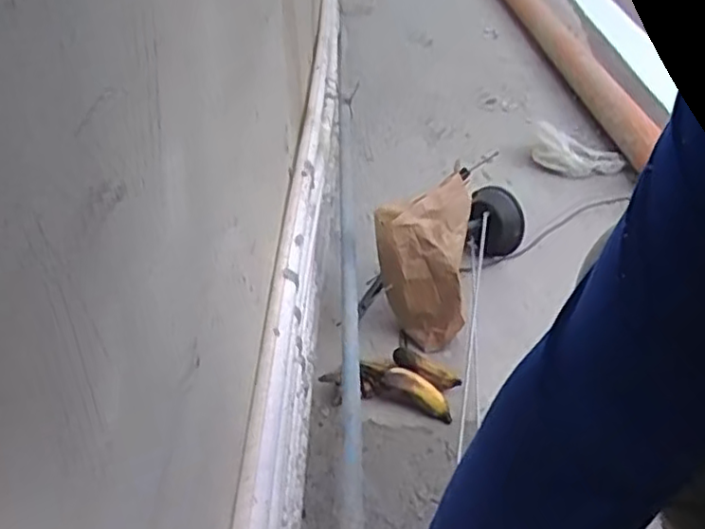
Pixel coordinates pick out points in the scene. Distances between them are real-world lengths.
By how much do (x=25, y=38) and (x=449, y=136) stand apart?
1.483 meters

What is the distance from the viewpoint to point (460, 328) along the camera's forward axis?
39.22 inches

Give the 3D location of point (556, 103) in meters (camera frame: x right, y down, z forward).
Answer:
(0.495, -0.390, 1.687)

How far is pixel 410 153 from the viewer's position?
150.5cm

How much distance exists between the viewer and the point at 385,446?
882mm

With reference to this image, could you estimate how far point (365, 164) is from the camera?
152.4cm

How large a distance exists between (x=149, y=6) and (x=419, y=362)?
75.1 cm

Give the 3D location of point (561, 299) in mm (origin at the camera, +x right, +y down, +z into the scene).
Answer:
(377, 62, 1257)

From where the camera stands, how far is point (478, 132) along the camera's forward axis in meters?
1.619

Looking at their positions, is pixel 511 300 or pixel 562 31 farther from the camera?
pixel 562 31

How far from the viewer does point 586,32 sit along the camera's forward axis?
218.2 centimetres

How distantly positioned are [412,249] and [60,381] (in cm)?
73.6

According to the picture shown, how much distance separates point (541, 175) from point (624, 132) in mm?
228

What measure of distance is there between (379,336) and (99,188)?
86.5 centimetres

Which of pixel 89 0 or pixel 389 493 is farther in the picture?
pixel 389 493

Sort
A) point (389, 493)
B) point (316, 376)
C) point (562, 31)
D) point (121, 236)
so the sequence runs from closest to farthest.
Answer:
1. point (121, 236)
2. point (389, 493)
3. point (316, 376)
4. point (562, 31)

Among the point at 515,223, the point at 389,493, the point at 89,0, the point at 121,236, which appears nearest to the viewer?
the point at 89,0

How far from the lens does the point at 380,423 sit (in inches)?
35.37

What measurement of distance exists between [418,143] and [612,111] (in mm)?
434

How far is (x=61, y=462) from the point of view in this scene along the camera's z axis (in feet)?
0.667

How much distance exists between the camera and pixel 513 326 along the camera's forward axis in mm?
1229

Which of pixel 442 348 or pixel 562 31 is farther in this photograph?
pixel 562 31

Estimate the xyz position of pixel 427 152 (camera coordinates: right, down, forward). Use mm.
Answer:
(165, -246, 1523)
